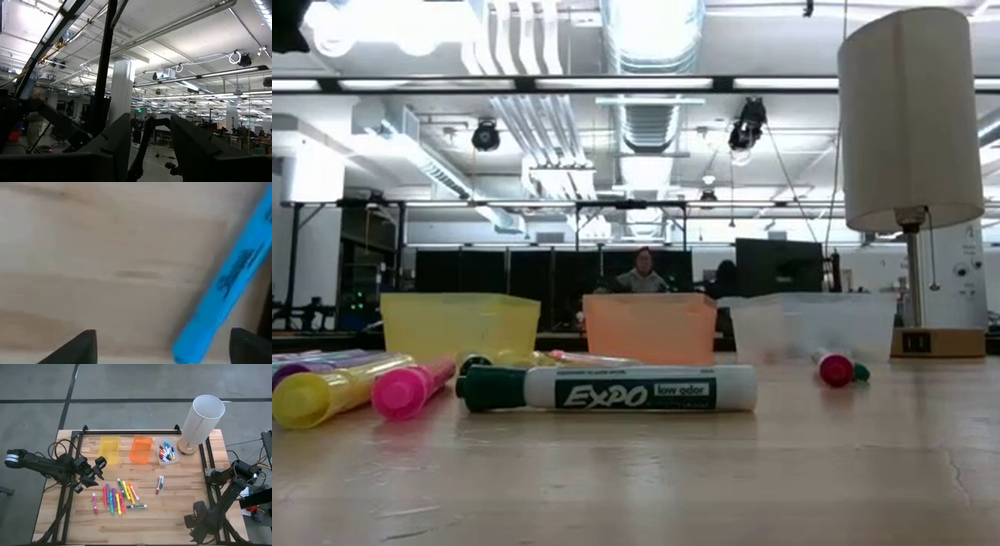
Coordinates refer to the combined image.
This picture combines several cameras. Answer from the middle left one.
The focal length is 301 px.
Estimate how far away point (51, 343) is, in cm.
15.7
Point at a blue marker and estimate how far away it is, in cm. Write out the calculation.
Location: (242, 263)
Endpoints: (227, 257), (254, 274)
Span in the image = √((254 - 227)² + (274 - 257)²) = 32 px
Physical span ≈ 1.7 cm
Distance from the camera = focal length × physical span / span in the image = 301 × 1.7 / 32 = 16.0 cm
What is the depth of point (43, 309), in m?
0.151
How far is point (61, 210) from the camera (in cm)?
13.9
